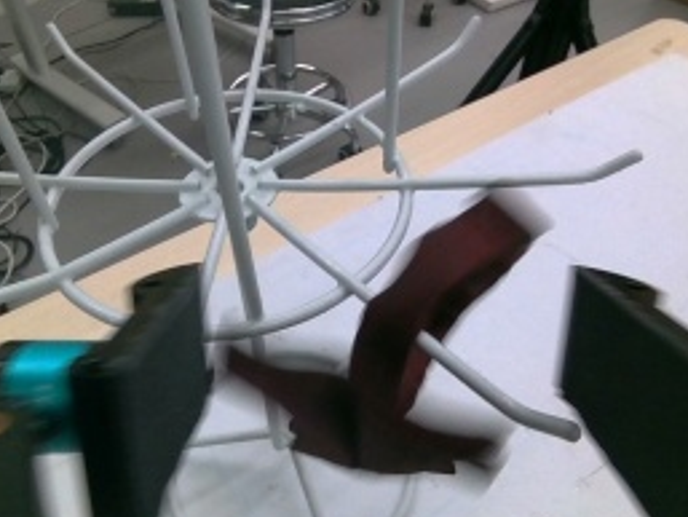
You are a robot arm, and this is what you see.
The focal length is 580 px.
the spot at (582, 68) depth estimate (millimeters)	632
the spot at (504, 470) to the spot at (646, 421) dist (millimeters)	257
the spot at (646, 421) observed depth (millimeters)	81
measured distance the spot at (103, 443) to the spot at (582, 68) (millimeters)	669
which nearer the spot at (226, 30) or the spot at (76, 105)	spot at (76, 105)
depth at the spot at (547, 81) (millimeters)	613
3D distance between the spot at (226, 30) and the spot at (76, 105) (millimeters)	619
